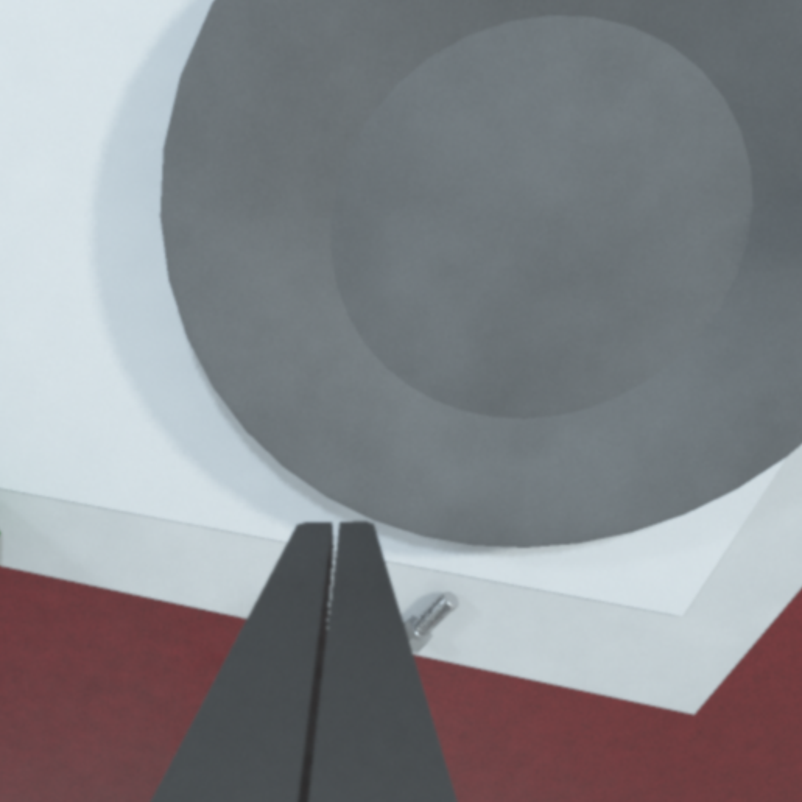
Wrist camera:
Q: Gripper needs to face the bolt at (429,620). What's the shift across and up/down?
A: Right by 2.5 cm; down by 16.2 cm.
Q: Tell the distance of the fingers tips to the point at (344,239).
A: 12.8 cm.
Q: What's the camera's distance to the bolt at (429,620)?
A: 30.2 cm.
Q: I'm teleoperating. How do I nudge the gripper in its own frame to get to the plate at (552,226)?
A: Right by 5.7 cm; up by 0.9 cm; forward by 12.6 cm.
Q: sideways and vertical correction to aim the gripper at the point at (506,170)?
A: Right by 4.2 cm; up by 2.6 cm.
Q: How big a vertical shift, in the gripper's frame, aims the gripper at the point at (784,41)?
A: Up by 6.1 cm.
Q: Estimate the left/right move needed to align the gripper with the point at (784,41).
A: Right by 10.8 cm.
